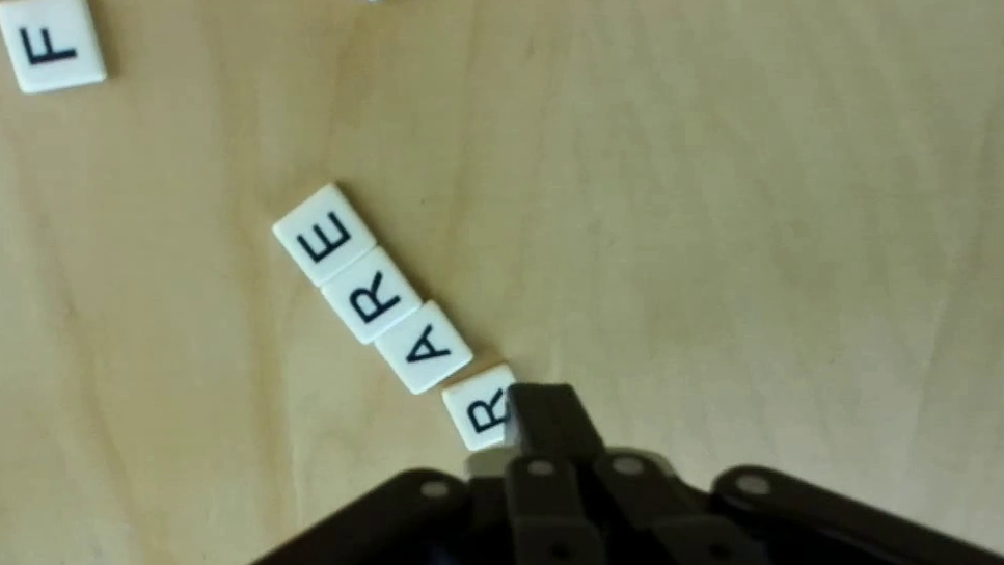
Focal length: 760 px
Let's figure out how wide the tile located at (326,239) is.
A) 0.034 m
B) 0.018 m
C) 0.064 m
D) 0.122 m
B
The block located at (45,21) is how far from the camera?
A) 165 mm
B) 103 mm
A
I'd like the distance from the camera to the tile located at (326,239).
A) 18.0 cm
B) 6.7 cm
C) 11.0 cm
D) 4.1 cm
A
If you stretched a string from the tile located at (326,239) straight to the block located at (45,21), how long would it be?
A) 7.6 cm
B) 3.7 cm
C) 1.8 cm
A
